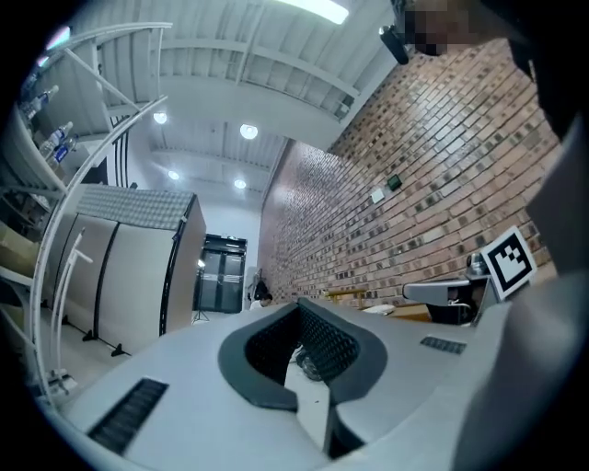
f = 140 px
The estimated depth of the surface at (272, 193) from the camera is 458 centimeters.
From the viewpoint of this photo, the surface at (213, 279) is 466 centimeters away.
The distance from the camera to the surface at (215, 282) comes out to 464 centimeters.
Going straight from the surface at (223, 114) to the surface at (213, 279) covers 517 centimeters.
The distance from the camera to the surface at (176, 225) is 113 centimeters.
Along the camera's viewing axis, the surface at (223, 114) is 119 centimeters out.
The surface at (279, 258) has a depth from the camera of 282 centimeters.
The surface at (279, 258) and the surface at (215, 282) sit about 349 centimeters from each other.
